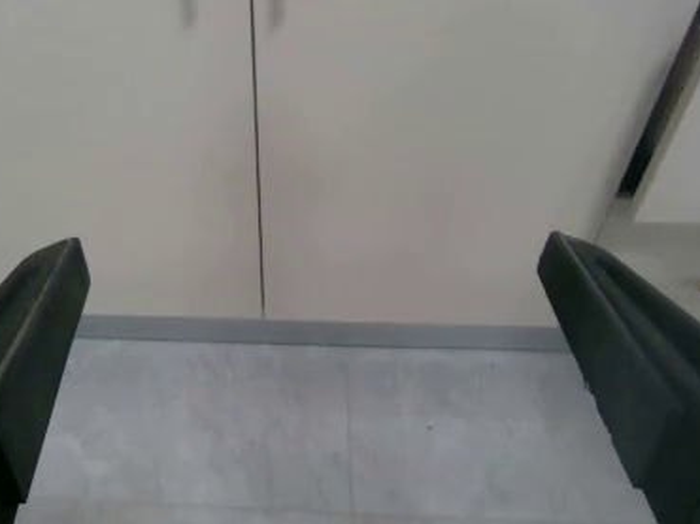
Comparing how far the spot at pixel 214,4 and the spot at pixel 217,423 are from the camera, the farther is the spot at pixel 217,423.
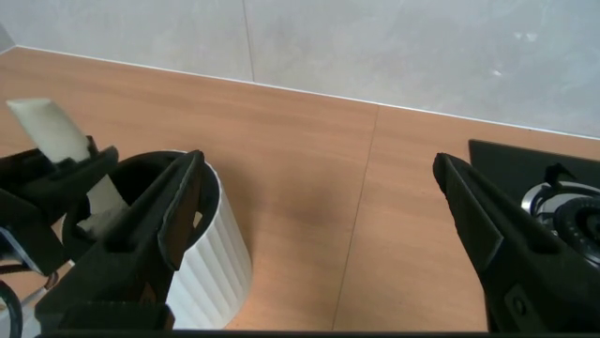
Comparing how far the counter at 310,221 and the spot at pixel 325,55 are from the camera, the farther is the spot at pixel 325,55.
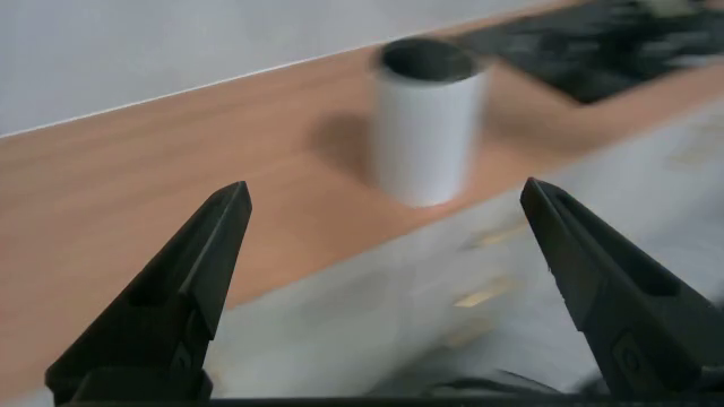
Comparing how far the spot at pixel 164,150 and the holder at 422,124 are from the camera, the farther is the spot at pixel 164,150.
